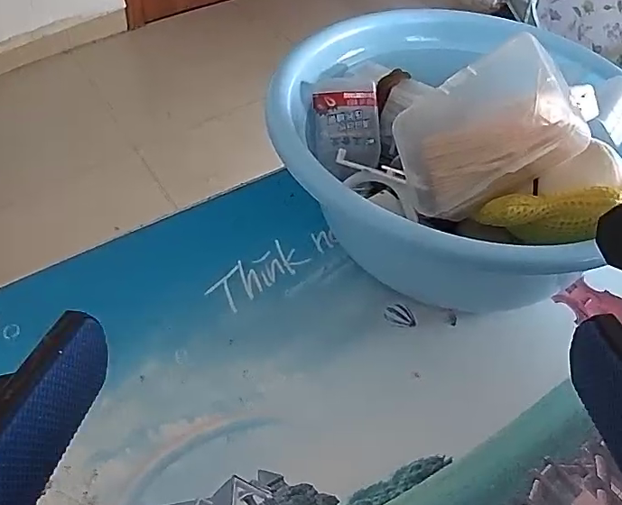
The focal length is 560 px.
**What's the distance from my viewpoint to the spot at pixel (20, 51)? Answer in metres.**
It's roughly 1.431 metres from the lens.

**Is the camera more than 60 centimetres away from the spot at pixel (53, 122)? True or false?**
true

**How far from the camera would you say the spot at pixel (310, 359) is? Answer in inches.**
Somewhere near 11.8 inches.

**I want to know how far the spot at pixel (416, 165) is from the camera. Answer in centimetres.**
That's 27.4 centimetres.

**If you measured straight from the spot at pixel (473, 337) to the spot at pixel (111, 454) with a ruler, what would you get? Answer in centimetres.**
Approximately 20.6 centimetres.

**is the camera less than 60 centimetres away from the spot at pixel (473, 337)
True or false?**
true

